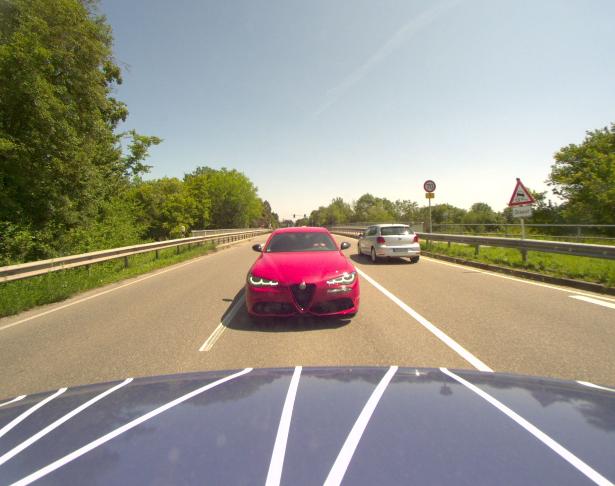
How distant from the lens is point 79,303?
638 cm

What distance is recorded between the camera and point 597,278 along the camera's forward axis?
22.3 feet

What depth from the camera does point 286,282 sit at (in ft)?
13.8

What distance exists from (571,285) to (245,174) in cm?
6622

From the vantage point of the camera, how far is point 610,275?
22.4 ft

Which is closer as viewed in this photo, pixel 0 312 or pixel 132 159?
pixel 0 312

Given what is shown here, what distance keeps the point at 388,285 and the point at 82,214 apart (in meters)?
11.2

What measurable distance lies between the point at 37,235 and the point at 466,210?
86.4m

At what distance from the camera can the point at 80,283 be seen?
6.58 metres

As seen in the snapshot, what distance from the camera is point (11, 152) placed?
6721mm

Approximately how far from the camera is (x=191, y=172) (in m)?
68.2

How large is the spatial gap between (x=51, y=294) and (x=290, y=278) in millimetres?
5365

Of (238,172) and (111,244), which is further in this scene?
(238,172)

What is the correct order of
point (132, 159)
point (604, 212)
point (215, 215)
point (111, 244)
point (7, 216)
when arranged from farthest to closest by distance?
point (215, 215) → point (132, 159) → point (604, 212) → point (111, 244) → point (7, 216)

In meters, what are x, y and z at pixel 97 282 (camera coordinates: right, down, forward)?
(-5.49, 1.02, 7.26)

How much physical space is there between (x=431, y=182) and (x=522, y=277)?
6.59m

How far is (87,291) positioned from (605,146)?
3360 centimetres

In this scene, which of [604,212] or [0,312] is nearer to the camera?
[0,312]

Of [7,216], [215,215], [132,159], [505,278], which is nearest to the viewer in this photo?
[505,278]

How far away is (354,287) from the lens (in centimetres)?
450

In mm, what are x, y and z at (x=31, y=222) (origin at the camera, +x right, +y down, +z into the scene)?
(-9054, -691, 8937)

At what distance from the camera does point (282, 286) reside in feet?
13.8

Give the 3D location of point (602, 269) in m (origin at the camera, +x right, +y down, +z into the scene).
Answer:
(7.47, 0.66, 7.43)
